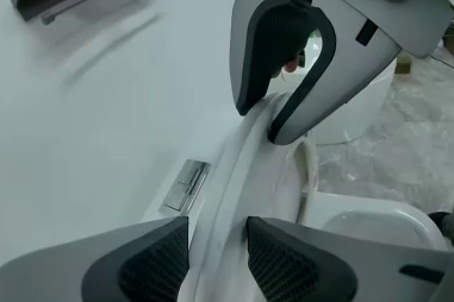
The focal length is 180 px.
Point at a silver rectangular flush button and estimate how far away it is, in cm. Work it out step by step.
Location: (187, 186)
Opposite edges: (174, 211), (198, 160)
Size in the image = sqrt((198 - 174)^2 + (211 - 160)^2) = 56 px
Real size ≈ 7.7 cm
Depth = focal length * real size / size in the image = 180 * 7.7 / 56 = 24.8 cm
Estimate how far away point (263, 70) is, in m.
0.134
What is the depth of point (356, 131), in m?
0.861
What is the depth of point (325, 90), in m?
0.086
